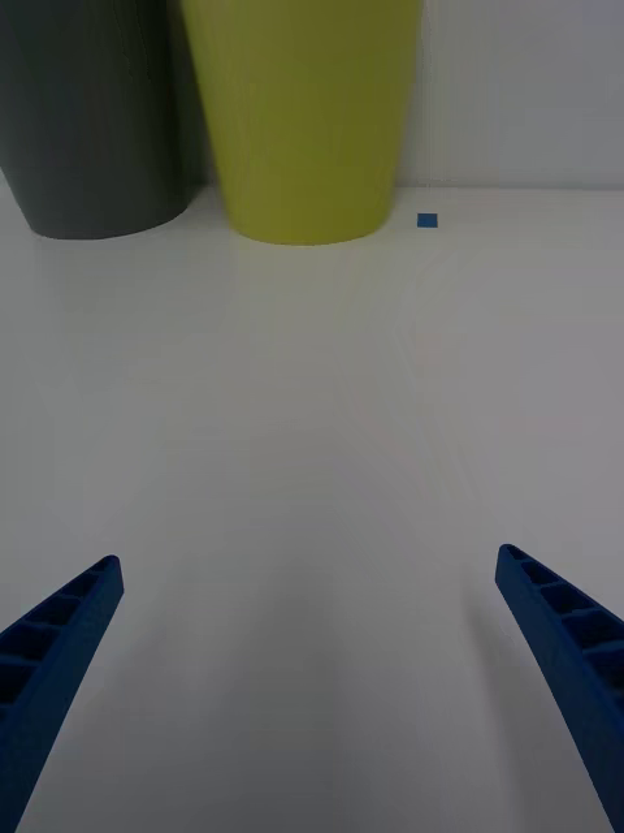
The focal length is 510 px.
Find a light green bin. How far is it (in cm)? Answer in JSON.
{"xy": [306, 117], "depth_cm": 37.2}
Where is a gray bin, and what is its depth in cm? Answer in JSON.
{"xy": [90, 117], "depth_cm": 40.3}
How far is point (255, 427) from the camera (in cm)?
25.8
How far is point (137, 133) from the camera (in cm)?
43.0
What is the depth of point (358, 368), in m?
0.30
